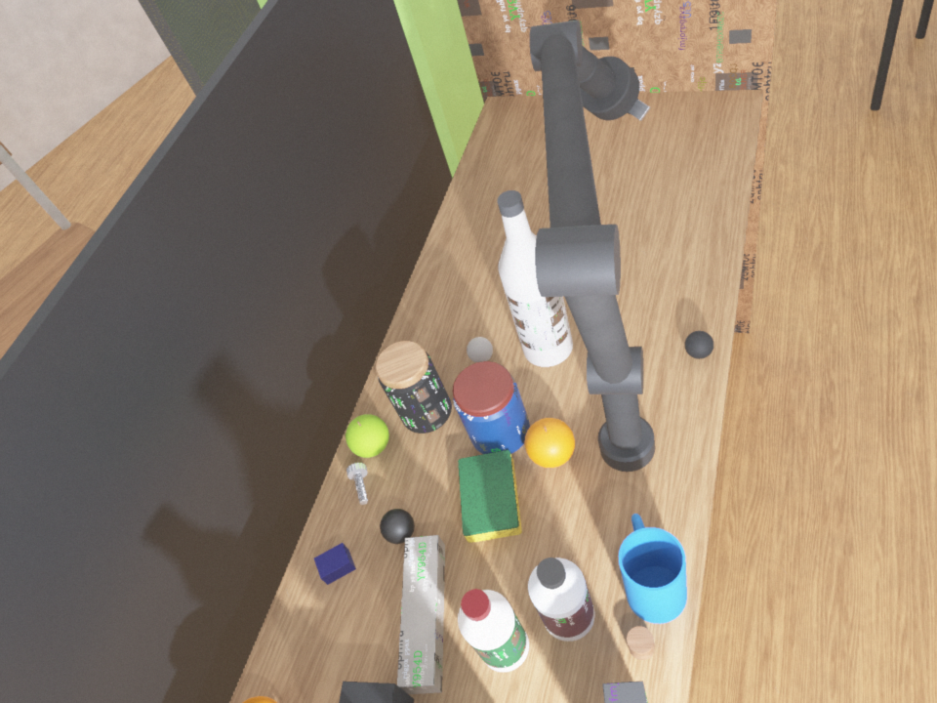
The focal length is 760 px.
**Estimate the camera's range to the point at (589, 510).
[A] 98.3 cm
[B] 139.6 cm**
A

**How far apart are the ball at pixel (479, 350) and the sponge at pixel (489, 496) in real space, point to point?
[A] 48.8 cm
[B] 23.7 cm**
B

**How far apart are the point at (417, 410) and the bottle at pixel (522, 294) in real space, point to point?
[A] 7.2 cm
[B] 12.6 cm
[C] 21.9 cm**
C

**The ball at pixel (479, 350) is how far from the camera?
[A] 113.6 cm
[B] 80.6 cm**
A

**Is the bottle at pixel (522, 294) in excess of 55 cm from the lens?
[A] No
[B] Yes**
B

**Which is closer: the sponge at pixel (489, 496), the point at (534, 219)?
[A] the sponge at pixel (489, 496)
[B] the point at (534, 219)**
A

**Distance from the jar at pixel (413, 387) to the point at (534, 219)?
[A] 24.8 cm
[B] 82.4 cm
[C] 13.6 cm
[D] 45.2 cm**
D

